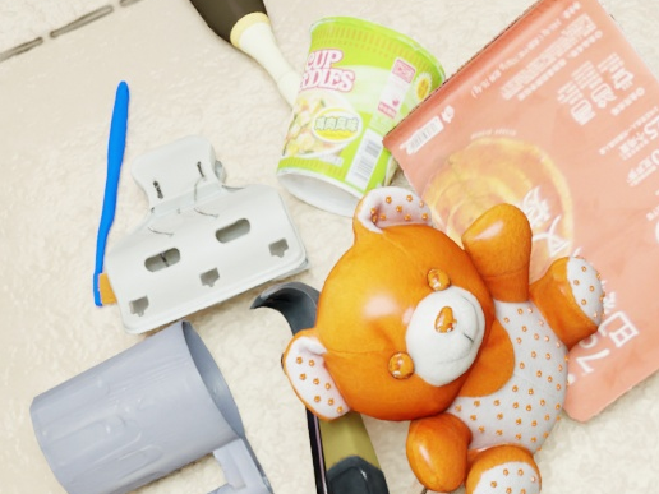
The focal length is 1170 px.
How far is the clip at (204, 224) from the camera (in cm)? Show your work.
Edges: (100, 299), (293, 222)
Real span across the view ≈ 14.0 cm
Span in pixels = sqrt((293 - 100)^2 + (299 - 222)^2) = 208 px
Distance from the camera = focal length * real span / span in pixels = 1170 * 14.0 / 208 = 78.8 cm
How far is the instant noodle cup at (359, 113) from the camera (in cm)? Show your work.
Edges: (391, 28), (304, 202)
Real span across the view ≈ 13.0 cm
Span in pixels = sqrt((391 - 304)^2 + (202 - 28)^2) = 195 px
Distance from the camera = focal length * real span / span in pixels = 1170 * 13.0 / 195 = 78.0 cm
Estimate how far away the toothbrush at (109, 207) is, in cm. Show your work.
Edges: (124, 81), (97, 306)
Real span across the view ≈ 16.1 cm
Span in pixels = sqrt((124 - 97)^2 + (306 - 81)^2) = 227 px
Distance from the camera = focal length * real span / span in pixels = 1170 * 16.1 / 227 = 83.0 cm
